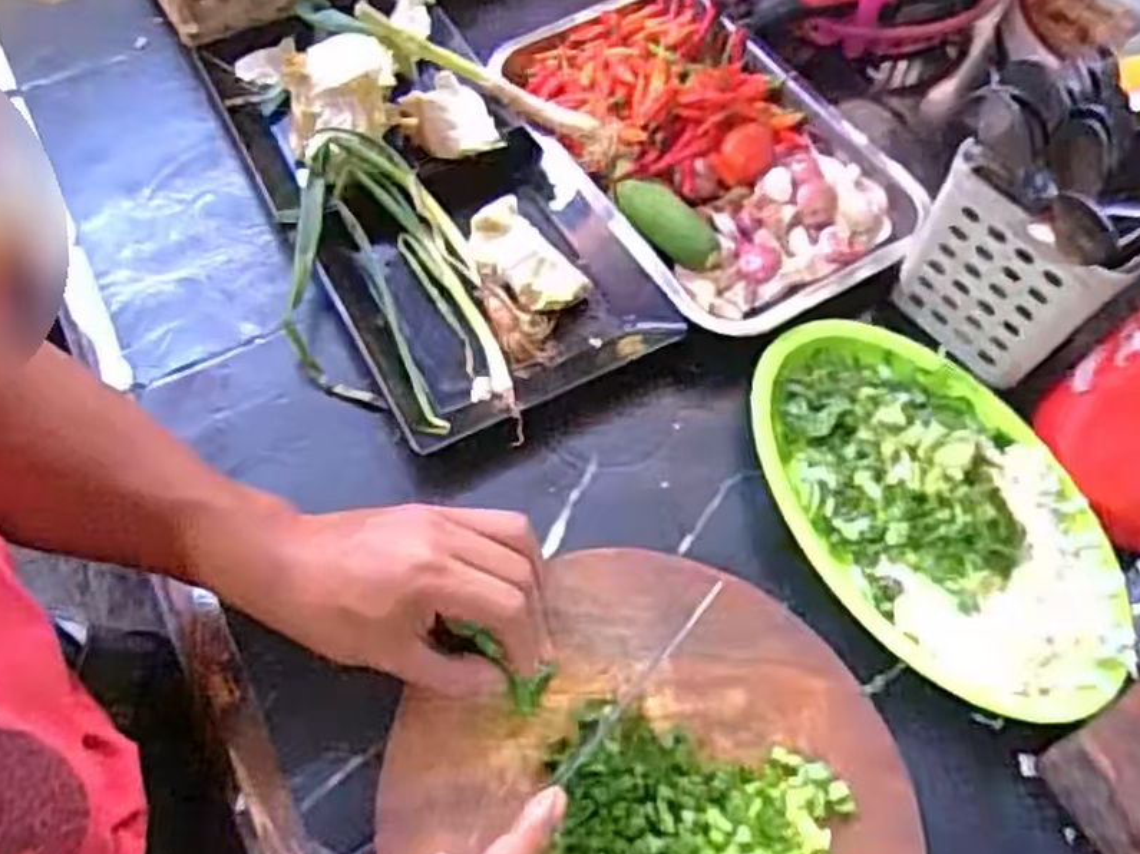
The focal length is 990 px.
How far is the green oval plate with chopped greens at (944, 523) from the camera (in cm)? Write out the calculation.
Edges: (768, 348), (1117, 696)
Real span ≈ 27.9 cm
Span in the image = √((1117 - 768)² + (696 - 348)²) = 493 px
Distance = focal length × real span / span in the image = 990 × 27.9 / 493 = 56.0 cm
